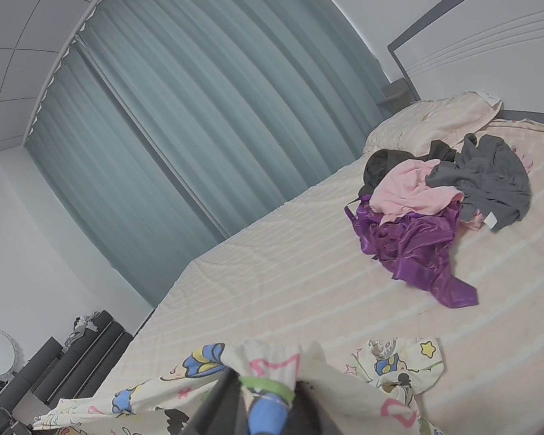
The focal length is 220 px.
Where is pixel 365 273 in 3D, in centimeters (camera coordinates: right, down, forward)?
(20.6, 12.0, 46.6)

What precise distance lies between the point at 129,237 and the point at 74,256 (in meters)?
0.76

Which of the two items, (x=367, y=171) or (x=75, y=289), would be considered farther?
(x=75, y=289)

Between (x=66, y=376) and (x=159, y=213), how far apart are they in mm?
1858

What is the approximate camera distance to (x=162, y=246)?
2.05 metres

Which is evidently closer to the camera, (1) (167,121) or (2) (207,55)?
(2) (207,55)

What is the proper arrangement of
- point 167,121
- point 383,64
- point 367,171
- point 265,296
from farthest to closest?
point 167,121
point 383,64
point 367,171
point 265,296

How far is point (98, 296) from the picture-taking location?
195.3 cm

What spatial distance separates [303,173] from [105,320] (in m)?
2.51

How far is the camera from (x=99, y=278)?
206.2cm

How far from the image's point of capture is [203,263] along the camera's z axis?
141.7 centimetres

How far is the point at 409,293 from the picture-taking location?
1.147 feet

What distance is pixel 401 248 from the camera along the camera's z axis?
39.8cm

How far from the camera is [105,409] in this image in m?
0.08

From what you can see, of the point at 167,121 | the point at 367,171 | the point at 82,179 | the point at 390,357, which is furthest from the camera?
the point at 82,179

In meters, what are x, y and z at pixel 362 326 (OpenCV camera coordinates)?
(0.162, 0.188, 0.353)

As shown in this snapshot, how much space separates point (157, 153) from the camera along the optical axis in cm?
171.3

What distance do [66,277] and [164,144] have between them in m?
1.94

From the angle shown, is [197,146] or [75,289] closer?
[197,146]

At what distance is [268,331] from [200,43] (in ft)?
6.11

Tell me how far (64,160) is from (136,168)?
3.485 ft

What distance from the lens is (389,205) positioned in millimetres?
502

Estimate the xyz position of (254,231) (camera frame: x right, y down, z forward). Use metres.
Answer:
(-0.102, 0.082, 1.308)
